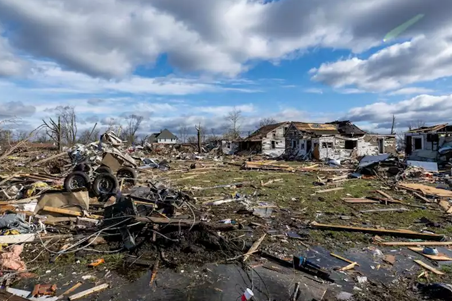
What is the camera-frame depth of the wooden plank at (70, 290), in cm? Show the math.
Edges: (60, 297), (81, 282)
Real span parallel to the image plane ≈ 40.6 cm
Span in pixels = √((81 − 60)² + (297 − 282)²) = 26 px
Focal length ≈ 310 px
Depth = focal length × real span / span in pixels = 310 × 40.6 / 26 = 484.1 cm
